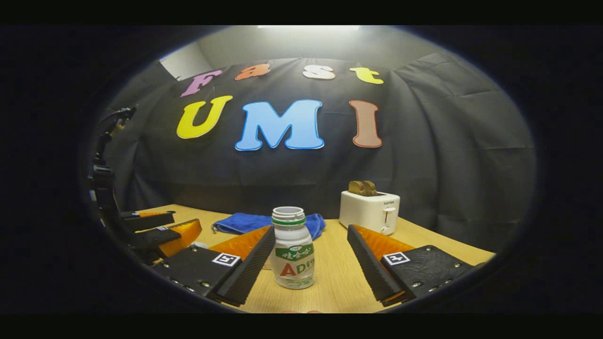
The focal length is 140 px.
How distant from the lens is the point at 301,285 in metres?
0.162

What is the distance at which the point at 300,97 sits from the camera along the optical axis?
21.30 inches

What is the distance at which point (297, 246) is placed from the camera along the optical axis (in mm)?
156

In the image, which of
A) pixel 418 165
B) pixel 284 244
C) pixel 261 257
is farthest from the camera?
pixel 418 165

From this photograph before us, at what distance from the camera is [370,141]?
55.7 cm

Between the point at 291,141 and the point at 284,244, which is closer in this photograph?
the point at 284,244

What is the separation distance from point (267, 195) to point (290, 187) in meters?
0.103

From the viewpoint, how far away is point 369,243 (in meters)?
0.098

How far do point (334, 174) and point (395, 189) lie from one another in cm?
33.0

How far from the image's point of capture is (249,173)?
0.572 m

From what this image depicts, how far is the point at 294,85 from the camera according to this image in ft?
1.755

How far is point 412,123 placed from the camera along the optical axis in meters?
0.530

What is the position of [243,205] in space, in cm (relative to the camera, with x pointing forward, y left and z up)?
(59.1, 26.1, -12.7)

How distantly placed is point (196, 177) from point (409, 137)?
1.145 meters

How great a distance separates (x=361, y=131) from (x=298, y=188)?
0.396m

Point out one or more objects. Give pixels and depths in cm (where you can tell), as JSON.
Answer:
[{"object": "white plastic water bottle", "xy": [293, 254]}, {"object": "white two-slot toaster", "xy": [370, 212], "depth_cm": 34.5}]

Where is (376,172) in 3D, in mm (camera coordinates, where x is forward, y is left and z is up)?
(568, -331, 42)

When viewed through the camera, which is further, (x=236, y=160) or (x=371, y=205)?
(x=236, y=160)
